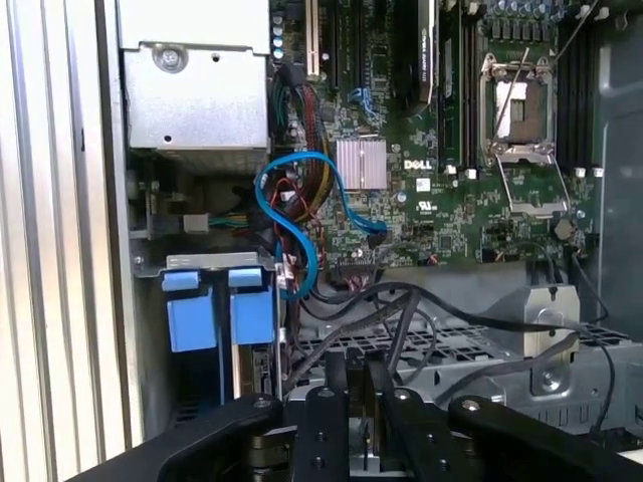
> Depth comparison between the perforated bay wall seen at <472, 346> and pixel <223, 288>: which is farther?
perforated bay wall seen at <472, 346>
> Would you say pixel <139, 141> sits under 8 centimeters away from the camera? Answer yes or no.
no
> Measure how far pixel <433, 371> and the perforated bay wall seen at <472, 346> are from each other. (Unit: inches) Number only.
2.3
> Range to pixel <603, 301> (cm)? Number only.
39.5
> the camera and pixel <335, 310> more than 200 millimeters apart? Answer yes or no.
yes
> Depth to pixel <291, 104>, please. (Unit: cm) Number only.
30.5
